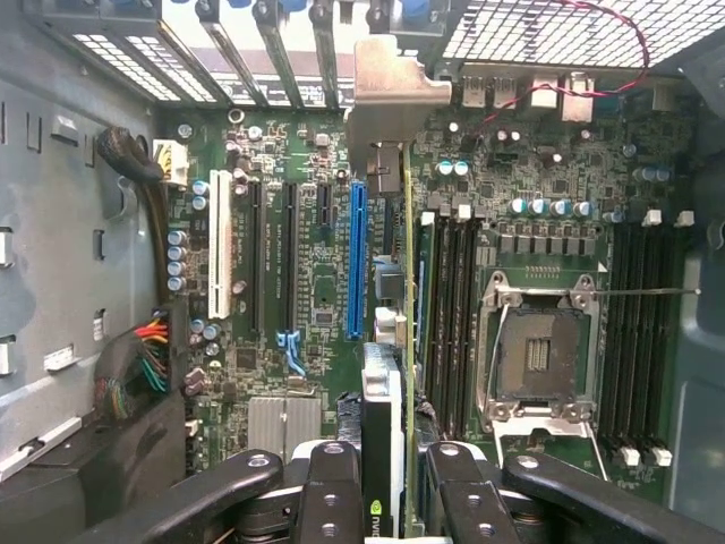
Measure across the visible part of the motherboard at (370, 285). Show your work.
True size ≈ 31.9 cm
Edges: (168, 277), (679, 299)
Size in the image = √((679 − 168)² + (299 − 277)²) = 511 px
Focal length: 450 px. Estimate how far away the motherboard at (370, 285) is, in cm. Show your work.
Depth = focal length × true size / size in the image = 450 × 31.9 / 511 = 28.1 cm
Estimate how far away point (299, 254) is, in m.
0.27
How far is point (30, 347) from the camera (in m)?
0.17
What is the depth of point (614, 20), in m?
0.18
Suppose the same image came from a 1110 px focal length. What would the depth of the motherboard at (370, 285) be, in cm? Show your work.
Depth = focal length × true size / size in the image = 1110 × 31.9 / 511 = 69.3 cm
